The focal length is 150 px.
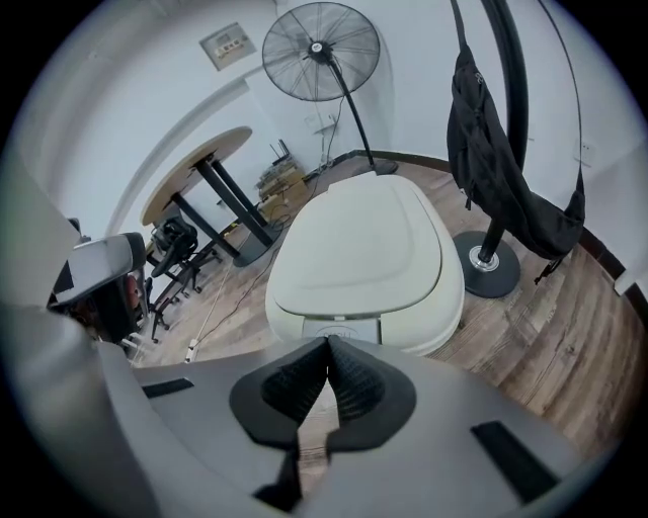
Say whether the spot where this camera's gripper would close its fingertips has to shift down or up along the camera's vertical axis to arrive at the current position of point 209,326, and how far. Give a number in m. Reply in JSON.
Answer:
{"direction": "down", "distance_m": 0.428}

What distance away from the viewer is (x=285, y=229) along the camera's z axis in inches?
52.65

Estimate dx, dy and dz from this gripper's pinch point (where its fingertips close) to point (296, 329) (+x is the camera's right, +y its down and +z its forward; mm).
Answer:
(-20, 13, 36)

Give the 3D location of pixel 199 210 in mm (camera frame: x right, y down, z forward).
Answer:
(-1840, -766, 1878)

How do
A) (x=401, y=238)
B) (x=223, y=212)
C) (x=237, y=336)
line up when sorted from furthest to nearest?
(x=223, y=212), (x=237, y=336), (x=401, y=238)

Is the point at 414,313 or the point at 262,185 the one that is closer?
the point at 414,313

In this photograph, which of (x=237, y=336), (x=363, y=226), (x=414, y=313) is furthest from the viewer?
(x=237, y=336)

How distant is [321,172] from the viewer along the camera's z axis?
2025 mm

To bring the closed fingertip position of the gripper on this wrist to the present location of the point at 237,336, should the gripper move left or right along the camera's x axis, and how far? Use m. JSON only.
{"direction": "left", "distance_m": 0.487}

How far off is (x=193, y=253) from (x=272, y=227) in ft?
3.76

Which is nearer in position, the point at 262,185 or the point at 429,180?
the point at 429,180

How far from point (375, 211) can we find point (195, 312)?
1709 millimetres

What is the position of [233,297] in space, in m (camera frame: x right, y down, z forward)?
(-0.659, 0.263, 1.023)

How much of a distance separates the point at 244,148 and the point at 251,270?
1.67m

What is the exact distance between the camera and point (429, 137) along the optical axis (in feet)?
2.65

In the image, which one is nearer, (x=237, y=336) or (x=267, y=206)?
(x=237, y=336)

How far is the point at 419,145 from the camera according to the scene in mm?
941

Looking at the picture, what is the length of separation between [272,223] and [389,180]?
4.939 feet

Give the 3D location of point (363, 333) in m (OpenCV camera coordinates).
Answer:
(0.033, 0.057, 0.115)

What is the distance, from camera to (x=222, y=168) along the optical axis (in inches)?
43.90

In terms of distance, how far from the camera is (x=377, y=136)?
1.30 m

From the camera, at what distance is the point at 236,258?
141.2 cm

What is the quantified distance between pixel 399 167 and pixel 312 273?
1517 mm

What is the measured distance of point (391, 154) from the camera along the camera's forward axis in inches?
51.21

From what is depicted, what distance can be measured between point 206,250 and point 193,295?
1138mm

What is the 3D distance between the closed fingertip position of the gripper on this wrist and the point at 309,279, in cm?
7.1

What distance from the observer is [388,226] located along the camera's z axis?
0.17 meters
